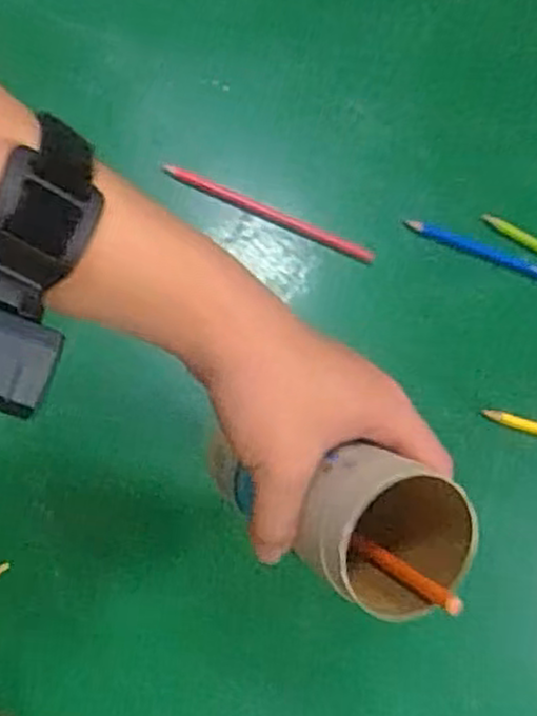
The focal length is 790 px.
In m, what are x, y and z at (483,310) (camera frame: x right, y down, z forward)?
(0.153, -0.033, 0.582)

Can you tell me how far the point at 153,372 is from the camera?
53.4 cm

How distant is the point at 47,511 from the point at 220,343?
0.28 m

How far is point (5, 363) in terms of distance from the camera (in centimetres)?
27.5

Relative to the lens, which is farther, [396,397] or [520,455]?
[520,455]

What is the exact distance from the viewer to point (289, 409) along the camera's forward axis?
0.33m

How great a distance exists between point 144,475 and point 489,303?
27.4 centimetres

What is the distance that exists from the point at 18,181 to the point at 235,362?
0.11m

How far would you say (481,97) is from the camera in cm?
62.7

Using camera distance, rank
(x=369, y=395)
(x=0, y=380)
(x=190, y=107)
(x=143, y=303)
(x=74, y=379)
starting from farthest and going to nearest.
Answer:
(x=190, y=107) → (x=74, y=379) → (x=369, y=395) → (x=143, y=303) → (x=0, y=380)

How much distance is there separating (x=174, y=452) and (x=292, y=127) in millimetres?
261

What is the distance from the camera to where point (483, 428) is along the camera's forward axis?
0.56 metres

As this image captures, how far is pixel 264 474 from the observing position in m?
0.33

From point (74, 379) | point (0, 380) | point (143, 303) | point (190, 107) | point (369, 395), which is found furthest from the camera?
point (190, 107)

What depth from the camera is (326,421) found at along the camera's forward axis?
33.5 cm

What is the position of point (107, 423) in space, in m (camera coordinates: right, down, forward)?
(-0.111, 0.046, 0.538)

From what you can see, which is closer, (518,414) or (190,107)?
(518,414)

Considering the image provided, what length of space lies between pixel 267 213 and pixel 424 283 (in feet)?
0.41

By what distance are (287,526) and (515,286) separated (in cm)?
32.6

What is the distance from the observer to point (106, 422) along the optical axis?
21.18 inches

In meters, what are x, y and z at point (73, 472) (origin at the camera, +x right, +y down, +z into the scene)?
(-0.136, 0.079, 0.539)

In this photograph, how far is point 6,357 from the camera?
27.5cm

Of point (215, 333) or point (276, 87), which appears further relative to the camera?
point (276, 87)
